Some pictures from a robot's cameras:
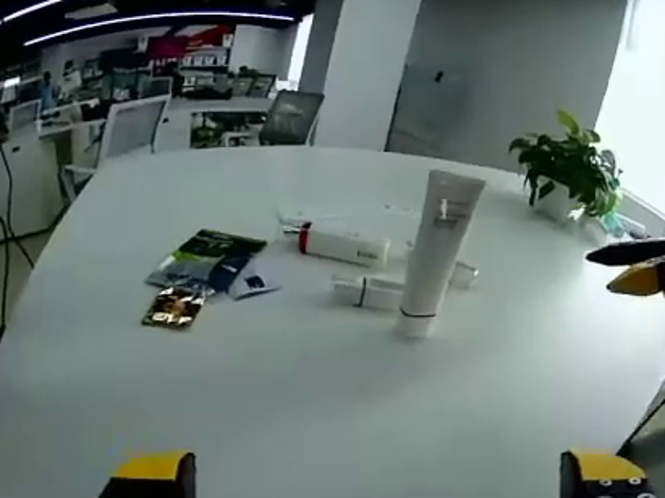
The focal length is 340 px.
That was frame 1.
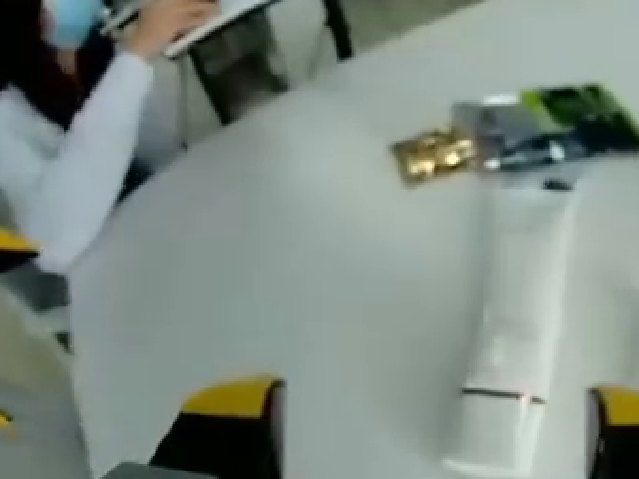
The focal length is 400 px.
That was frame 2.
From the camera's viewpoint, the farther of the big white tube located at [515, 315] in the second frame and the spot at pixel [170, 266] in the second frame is the spot at pixel [170, 266] in the second frame.
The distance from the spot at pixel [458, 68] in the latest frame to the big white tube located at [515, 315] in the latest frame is thirteen inches.
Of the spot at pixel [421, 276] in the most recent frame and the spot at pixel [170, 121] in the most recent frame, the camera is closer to the spot at pixel [421, 276] in the most recent frame.
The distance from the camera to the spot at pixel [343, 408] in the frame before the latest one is eleven inches.
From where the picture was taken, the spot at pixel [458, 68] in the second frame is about sixteen inches away.
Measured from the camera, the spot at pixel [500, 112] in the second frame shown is thirteen inches away.
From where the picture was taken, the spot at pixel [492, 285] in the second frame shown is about eight inches away.
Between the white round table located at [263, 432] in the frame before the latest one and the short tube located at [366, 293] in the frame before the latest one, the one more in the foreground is the white round table.
